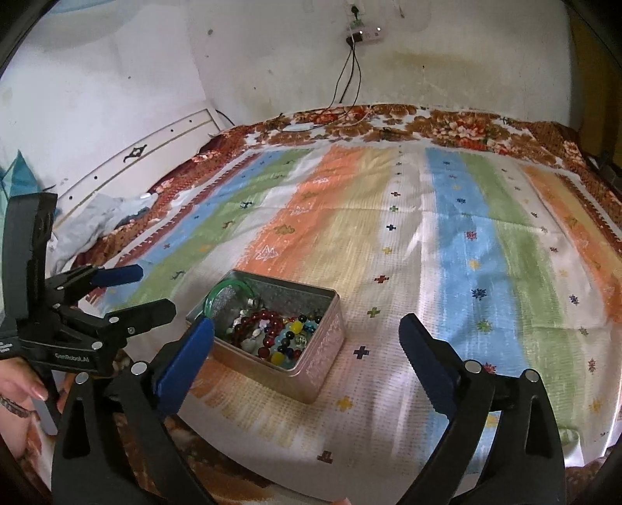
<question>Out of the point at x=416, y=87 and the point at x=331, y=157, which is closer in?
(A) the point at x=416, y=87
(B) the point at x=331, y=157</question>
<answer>B</answer>
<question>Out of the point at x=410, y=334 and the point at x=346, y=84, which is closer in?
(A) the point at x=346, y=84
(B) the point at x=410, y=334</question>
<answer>B</answer>
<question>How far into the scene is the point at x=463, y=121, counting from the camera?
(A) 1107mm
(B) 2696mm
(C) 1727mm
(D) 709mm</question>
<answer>D</answer>
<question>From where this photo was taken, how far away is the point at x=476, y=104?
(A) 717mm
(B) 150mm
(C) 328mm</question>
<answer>A</answer>
